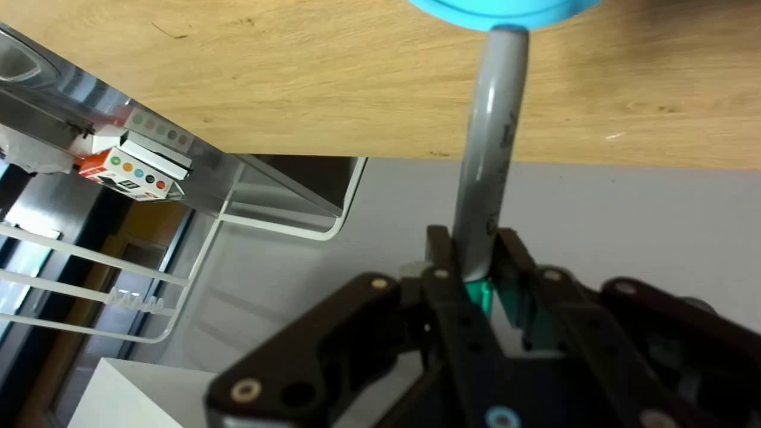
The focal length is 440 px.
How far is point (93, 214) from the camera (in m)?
2.397
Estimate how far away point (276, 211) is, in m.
1.260
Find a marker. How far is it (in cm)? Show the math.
Position in the image: (495, 131)
Opposite edges: (465, 150), (510, 158)
Span in pixels = sqrt((510 - 465)^2 + (158 - 150)^2) = 46 px
True span ≈ 1.4 cm
Distance = focal length * true span / span in pixels = 440 * 1.4 / 46 = 13.4 cm
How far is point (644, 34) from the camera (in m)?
0.261
